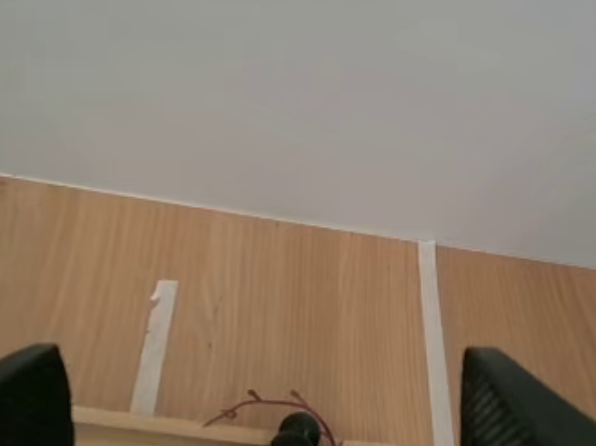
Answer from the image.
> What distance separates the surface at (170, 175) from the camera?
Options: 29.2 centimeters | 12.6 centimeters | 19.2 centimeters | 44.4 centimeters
44.4 centimeters
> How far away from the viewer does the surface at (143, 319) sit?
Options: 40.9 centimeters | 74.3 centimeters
40.9 centimeters
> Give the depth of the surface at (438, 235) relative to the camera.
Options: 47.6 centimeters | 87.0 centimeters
47.6 centimeters
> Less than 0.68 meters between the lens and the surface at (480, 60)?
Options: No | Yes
Yes
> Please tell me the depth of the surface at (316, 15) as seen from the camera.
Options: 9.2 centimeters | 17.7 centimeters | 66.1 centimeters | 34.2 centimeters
34.2 centimeters
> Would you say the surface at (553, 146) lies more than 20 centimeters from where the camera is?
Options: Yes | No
Yes
